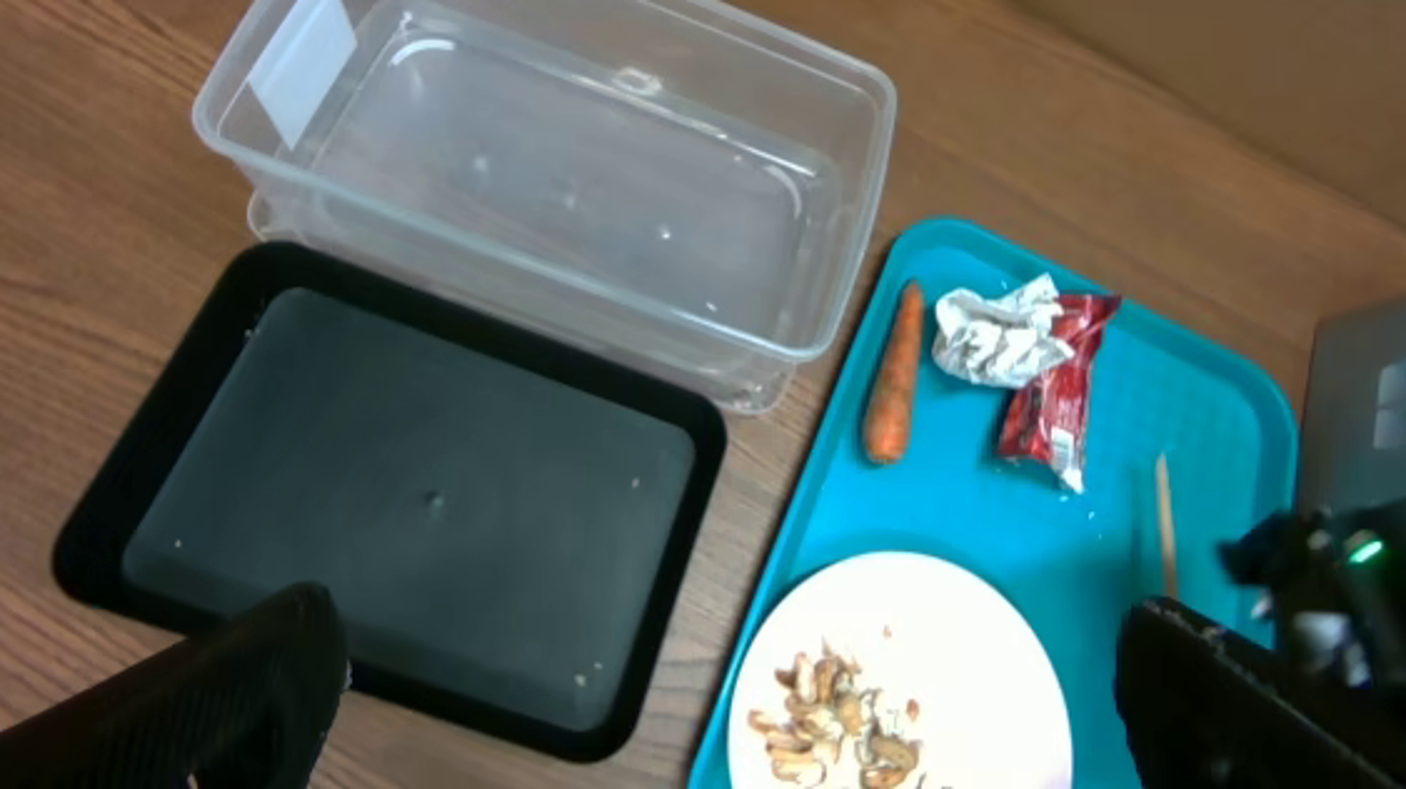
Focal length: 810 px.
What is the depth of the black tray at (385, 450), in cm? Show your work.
Physical size: about 27.4 cm
Edge pixels: (141, 407), (677, 582)
Apparent size = sqrt((677 - 141)^2 + (582 - 407)^2) = 564 px
Distance = focal length * physical size / apparent size = 810 * 27.4 / 564 = 39.4 cm
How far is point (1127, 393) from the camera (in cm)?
54.1
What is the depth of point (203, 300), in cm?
42.9
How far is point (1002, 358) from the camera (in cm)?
48.2
